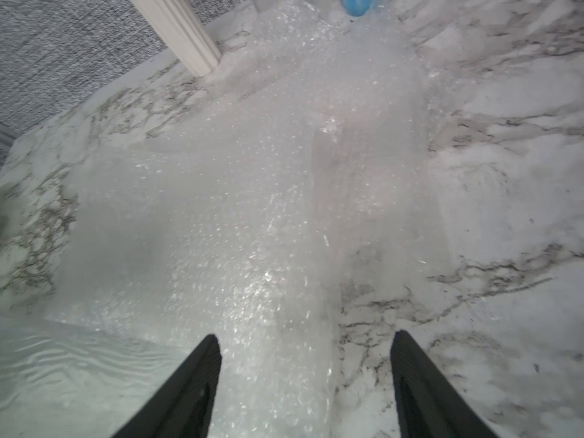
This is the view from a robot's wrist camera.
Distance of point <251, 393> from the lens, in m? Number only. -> 0.206
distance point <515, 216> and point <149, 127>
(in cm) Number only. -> 51.0
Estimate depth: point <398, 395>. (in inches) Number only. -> 3.3
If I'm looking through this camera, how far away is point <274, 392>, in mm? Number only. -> 199
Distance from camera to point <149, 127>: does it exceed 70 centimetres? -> no
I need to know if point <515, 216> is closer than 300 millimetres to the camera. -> yes
